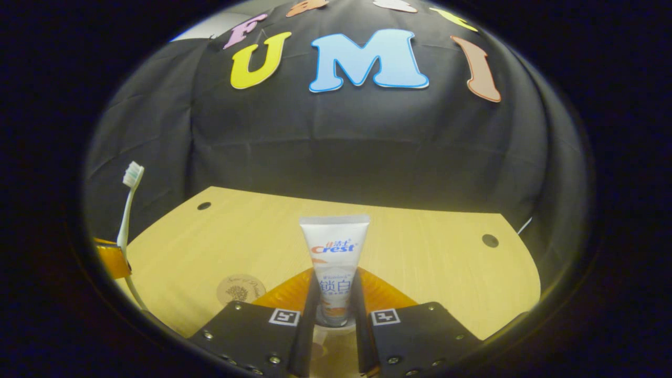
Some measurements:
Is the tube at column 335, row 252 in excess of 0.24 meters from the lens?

No.

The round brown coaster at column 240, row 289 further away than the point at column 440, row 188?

No.

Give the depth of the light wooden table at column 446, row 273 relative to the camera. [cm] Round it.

21 centimeters.

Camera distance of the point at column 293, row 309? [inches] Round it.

3 inches.

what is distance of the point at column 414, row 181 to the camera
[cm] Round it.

44 centimeters.

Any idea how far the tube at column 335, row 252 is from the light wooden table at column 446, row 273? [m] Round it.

0.24 meters.

